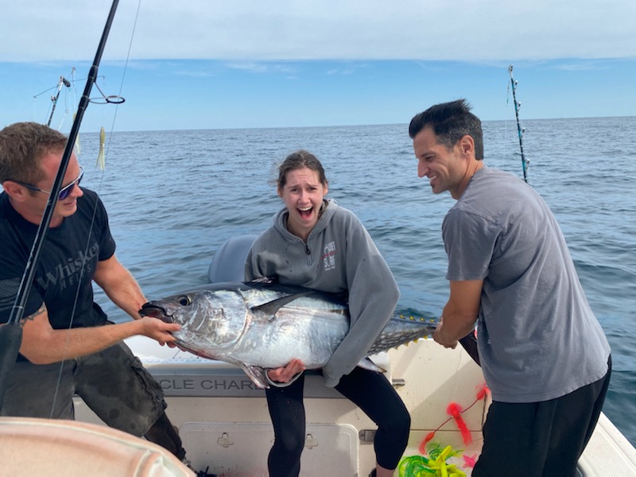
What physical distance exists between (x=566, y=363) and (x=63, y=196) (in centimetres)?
228

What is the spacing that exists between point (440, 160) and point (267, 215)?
399 inches

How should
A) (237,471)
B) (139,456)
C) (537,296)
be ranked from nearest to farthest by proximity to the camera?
(139,456)
(537,296)
(237,471)

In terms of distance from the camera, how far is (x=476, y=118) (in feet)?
7.29

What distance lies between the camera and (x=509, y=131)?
4850 cm

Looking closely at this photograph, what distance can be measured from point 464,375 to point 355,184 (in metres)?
13.3

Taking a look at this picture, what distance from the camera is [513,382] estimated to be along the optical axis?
2021mm

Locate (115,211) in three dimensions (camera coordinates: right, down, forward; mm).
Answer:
(-5695, -750, 13859)

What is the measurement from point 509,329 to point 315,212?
1.18 meters

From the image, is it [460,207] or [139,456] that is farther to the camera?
[460,207]

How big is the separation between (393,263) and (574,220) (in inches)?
199

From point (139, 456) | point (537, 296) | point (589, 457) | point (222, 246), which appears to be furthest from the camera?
point (222, 246)

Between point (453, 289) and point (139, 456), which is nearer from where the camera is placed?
point (139, 456)

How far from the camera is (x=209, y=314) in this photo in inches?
94.6

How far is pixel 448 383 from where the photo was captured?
3.19 m

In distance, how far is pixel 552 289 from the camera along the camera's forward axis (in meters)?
1.93

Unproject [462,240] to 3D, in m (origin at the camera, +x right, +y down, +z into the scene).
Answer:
(0.57, 0.01, 1.95)

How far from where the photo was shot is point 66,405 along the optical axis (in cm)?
252

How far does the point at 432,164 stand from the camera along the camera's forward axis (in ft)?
7.23

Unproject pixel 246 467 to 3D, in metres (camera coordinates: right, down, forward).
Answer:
(-0.45, 1.43, 3.07)

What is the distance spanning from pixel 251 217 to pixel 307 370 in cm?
931

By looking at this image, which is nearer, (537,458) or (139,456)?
(139,456)

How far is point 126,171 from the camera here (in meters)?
23.7
